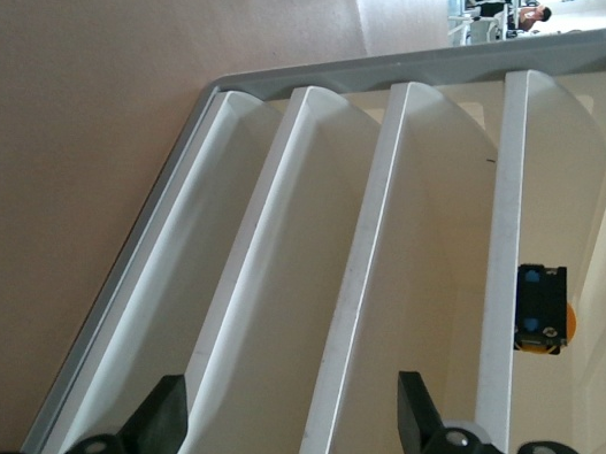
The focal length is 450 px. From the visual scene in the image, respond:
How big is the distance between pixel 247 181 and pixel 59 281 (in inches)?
5.71

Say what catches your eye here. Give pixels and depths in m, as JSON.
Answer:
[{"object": "cabinet", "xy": [595, 49], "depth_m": 0.227}]

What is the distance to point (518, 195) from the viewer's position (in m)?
0.21

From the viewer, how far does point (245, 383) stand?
232mm

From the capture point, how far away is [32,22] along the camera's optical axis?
22.2cm

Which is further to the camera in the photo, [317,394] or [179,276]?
[179,276]

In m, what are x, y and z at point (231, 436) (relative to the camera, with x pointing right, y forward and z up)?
(-0.035, 0.221, -0.103)

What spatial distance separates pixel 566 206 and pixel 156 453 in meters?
0.31

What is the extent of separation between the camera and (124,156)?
276 millimetres

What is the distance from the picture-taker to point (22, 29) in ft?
0.71

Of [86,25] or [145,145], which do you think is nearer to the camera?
[86,25]

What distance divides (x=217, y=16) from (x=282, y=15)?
0.11 m

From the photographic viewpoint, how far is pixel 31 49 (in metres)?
0.22

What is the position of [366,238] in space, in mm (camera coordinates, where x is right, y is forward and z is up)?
(32, 225, -6)

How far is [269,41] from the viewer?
418mm

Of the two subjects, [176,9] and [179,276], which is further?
[176,9]

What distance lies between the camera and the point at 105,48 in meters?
0.26

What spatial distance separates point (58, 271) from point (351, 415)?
0.17 meters
